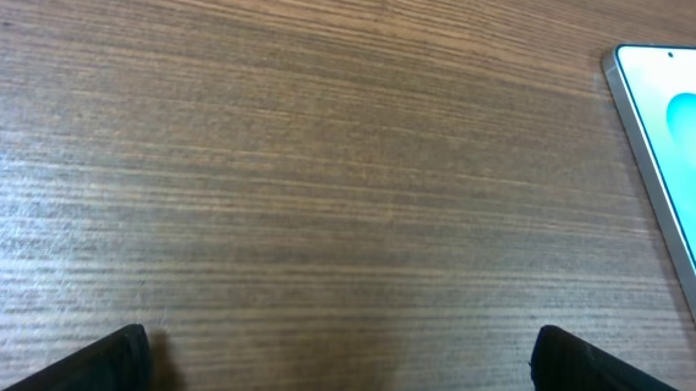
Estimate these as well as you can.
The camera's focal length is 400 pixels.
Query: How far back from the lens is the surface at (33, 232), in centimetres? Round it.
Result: 10 centimetres.
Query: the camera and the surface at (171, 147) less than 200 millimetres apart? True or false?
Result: True.
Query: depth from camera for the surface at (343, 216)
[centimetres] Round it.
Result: 13 centimetres.
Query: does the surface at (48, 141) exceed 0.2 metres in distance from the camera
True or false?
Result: False.
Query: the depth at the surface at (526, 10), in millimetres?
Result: 184 millimetres.
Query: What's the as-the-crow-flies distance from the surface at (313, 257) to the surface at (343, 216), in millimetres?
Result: 16 millimetres.
